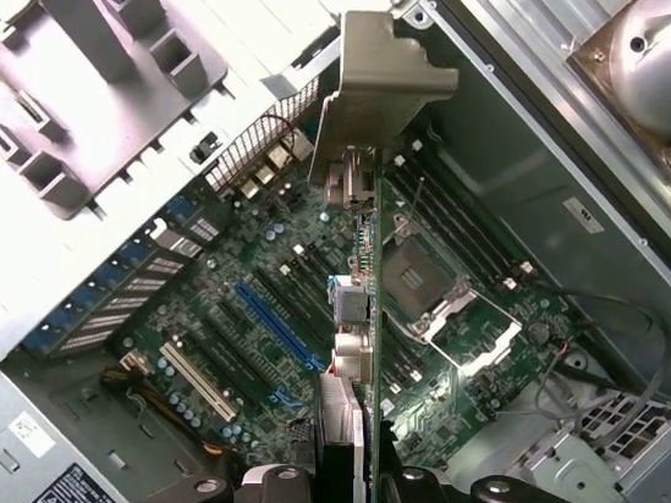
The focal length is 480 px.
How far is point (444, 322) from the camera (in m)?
0.416
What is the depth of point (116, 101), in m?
0.432
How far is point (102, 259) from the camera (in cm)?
27.2
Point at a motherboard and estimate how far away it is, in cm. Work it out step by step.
Pixel: (234, 341)
Endpoints: (201, 437), (462, 184)
Span in pixels = sqrt((462 - 201)**2 + (437 - 184)**2) = 363 px
Physical span ~ 32.1 cm
Distance from the camera = focal length * physical span / span in pixels = 480 * 32.1 / 363 = 42.4 cm
